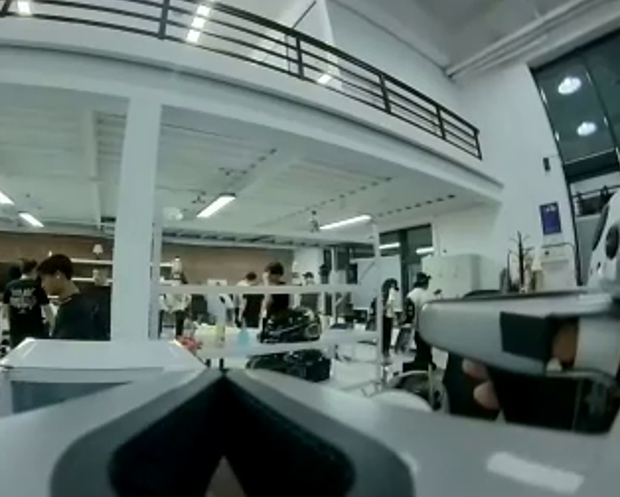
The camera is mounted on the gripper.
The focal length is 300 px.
what is distance between the microwave @ (77, 363) and the spot at (257, 75) about 2.10 m
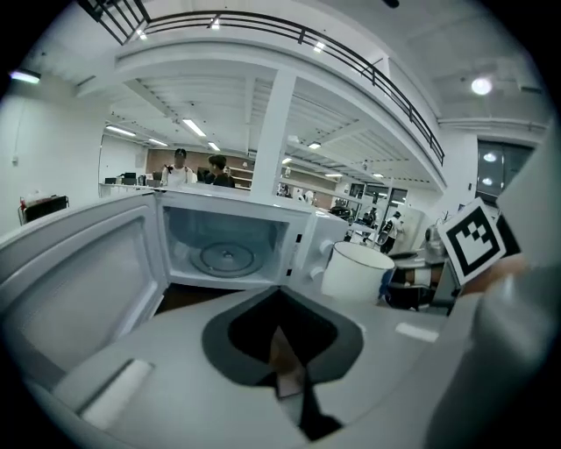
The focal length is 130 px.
what is distance between the spot at (359, 139) and the spot at (394, 246) about 3.67 m
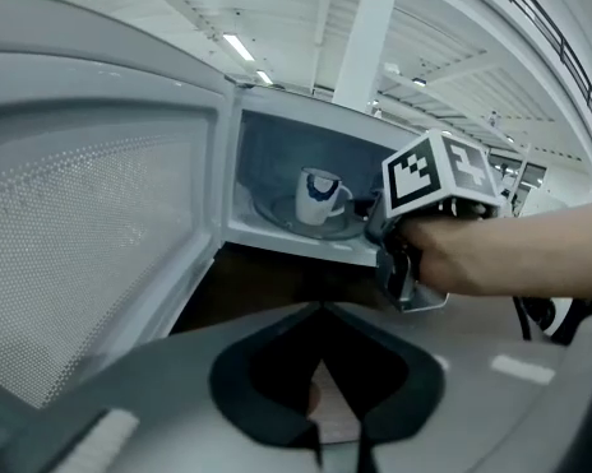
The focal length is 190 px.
what is distance between the spot at (411, 151) and the spot at (239, 186) about 0.32 m
